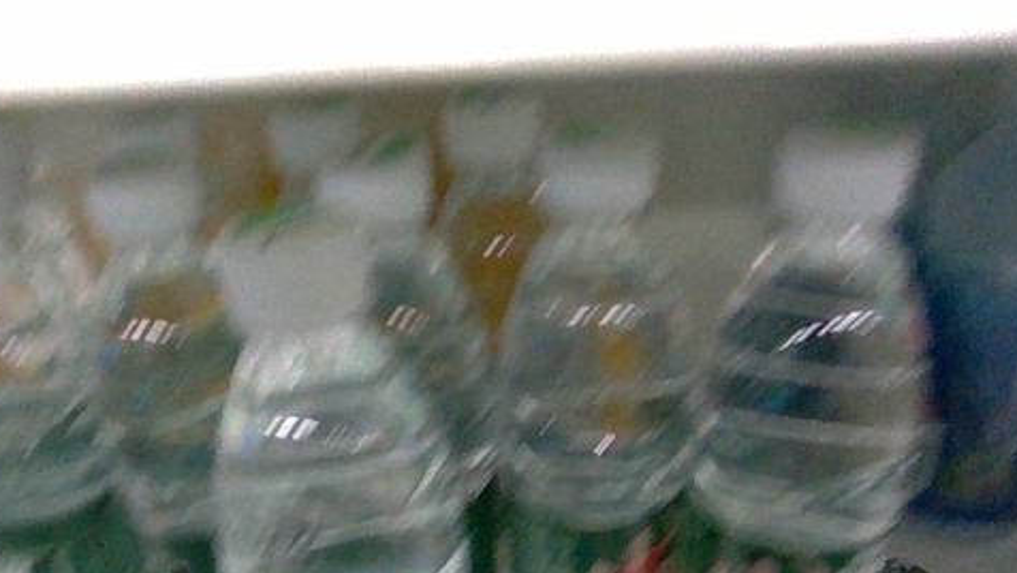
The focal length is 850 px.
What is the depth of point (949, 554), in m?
0.398
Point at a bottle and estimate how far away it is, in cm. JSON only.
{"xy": [340, 535], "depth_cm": 19.3}
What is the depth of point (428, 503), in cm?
20.2
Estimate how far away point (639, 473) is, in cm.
25.7
